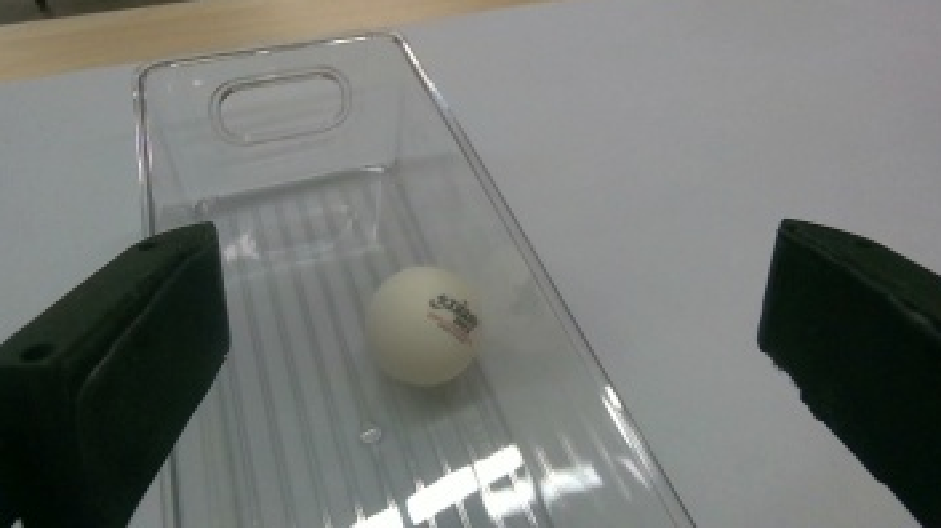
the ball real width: 0.04 m
